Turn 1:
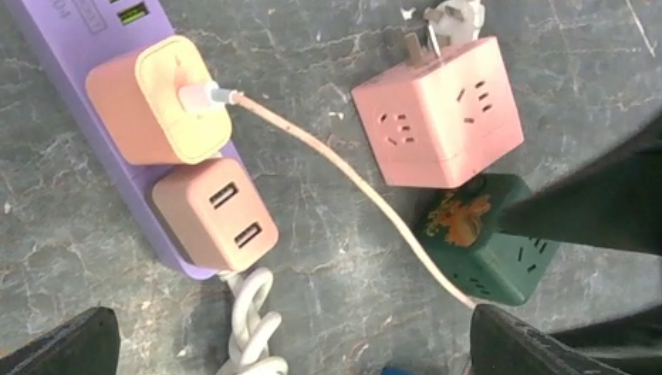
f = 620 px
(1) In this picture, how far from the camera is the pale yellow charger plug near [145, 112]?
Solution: Estimated at 0.211 m.
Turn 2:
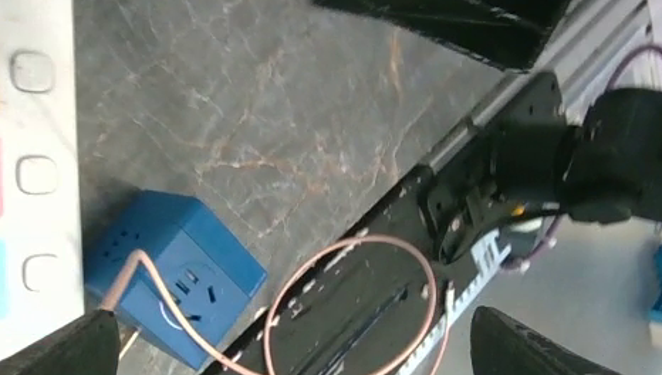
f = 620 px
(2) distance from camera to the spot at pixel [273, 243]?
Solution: I'd say 0.375 m.
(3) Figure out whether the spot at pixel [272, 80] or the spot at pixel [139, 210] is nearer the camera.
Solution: Looks like the spot at pixel [139, 210].
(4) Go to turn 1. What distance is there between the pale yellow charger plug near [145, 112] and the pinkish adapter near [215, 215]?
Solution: About 0.043 m.
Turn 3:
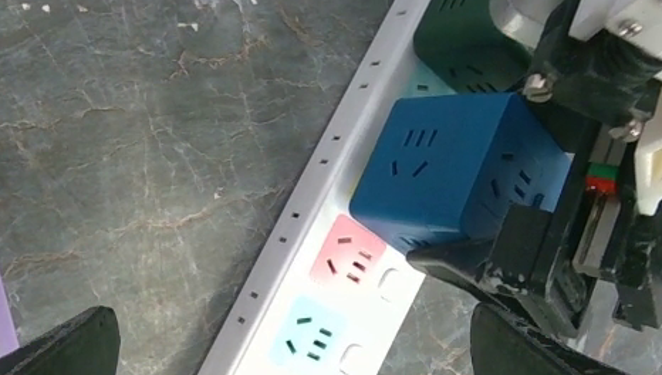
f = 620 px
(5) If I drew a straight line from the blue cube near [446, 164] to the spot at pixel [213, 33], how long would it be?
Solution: 0.119 m
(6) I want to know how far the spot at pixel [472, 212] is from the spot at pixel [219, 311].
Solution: 0.132 m or so.
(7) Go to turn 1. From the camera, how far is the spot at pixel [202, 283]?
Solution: Approximately 0.301 m.
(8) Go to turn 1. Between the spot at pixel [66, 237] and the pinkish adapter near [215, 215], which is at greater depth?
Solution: The spot at pixel [66, 237] is farther.
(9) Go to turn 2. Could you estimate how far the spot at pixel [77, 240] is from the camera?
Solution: Approximately 0.264 m.
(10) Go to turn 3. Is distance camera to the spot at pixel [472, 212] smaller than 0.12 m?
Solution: no
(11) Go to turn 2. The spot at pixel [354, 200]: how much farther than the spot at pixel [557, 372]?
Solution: Approximately 0.318 m.
